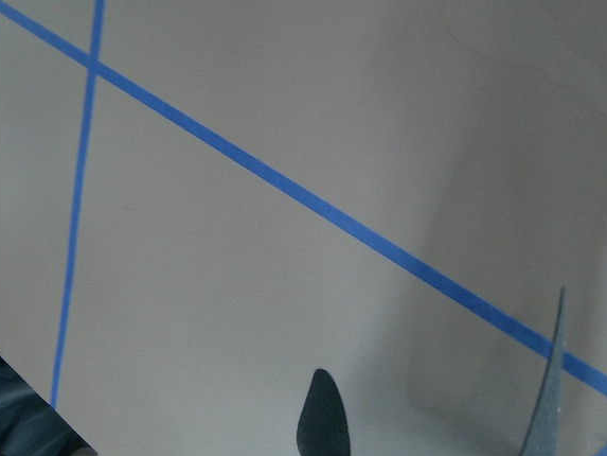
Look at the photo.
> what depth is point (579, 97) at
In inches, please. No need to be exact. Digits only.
8
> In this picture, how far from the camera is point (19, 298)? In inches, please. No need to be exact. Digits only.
21
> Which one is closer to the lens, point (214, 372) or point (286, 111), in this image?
point (286, 111)
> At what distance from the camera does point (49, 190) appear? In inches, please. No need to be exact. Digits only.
17
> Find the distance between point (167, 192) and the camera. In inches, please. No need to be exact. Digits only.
14
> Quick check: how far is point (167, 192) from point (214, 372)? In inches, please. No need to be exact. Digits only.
6
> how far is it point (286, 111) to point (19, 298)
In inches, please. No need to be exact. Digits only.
16
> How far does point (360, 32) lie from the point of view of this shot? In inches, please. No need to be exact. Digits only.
10
